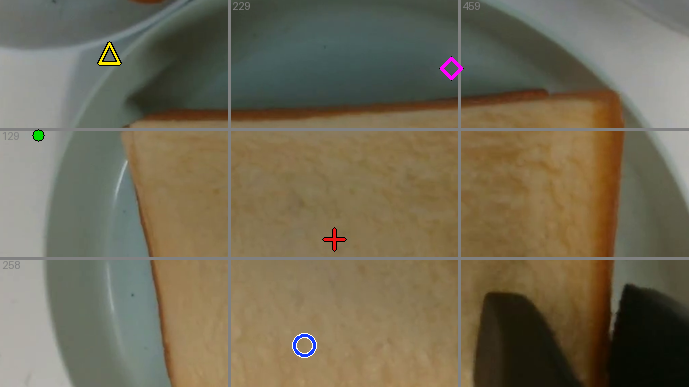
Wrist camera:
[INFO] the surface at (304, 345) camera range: 14.2 centimetres
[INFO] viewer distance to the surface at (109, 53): 19.7 centimetres
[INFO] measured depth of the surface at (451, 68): 16.0 centimetres
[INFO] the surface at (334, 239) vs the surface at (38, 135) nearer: the surface at (334, 239)
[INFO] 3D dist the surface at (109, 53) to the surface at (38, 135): 4.3 centimetres
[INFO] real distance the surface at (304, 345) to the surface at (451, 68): 8.0 centimetres
